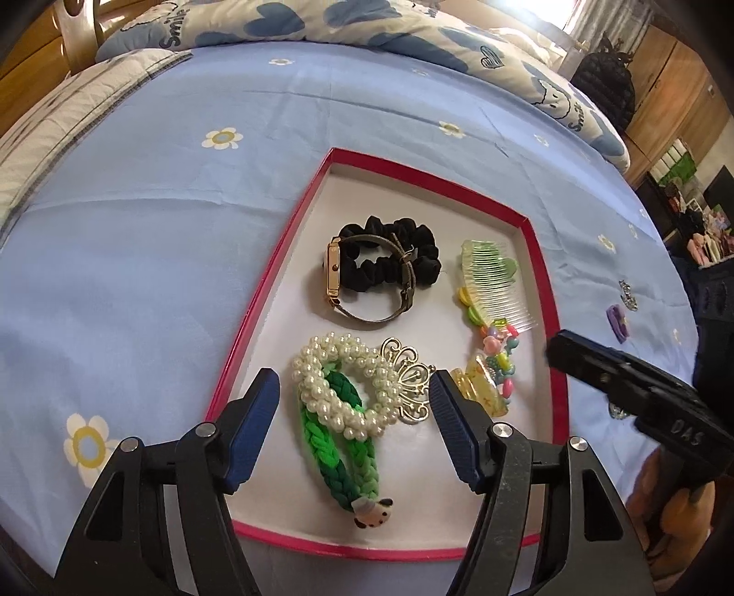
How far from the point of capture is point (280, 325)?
0.167m

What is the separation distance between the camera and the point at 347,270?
17.4 cm

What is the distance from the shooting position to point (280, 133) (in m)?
0.265

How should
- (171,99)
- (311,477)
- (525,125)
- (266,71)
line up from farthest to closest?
(525,125), (266,71), (171,99), (311,477)

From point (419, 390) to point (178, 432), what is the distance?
0.141m

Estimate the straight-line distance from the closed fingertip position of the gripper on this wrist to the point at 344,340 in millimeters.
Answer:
29

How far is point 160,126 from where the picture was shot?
0.244 metres

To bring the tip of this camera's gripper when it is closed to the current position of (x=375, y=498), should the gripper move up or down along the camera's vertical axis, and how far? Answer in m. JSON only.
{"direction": "down", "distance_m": 0.061}

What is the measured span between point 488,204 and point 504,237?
0.039 m

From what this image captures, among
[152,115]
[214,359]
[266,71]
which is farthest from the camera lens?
[266,71]

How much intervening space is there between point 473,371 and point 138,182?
324mm

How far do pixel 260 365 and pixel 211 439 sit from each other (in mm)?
84

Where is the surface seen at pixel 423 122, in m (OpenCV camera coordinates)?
(0.101, -0.261, 0.344)

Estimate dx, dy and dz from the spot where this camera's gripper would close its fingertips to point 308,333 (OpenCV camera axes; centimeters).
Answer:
(-2.7, -1.6, 3.8)

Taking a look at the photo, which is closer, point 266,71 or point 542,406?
point 542,406

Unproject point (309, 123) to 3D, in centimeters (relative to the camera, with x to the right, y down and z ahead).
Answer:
(-5.3, -21.2, 28.5)

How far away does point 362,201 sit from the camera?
236 mm

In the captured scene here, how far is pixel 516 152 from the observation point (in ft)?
1.247

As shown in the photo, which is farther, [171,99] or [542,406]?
[171,99]

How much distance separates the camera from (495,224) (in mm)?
262

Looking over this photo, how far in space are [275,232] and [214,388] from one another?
0.119 metres

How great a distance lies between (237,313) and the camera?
165 mm

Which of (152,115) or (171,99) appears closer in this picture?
(152,115)

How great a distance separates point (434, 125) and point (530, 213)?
0.189 m

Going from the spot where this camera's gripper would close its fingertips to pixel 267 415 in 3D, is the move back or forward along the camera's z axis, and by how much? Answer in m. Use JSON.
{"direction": "back", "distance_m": 0.029}

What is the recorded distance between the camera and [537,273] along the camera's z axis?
219 mm

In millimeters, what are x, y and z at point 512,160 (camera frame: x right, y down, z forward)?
(251, -226, 358)
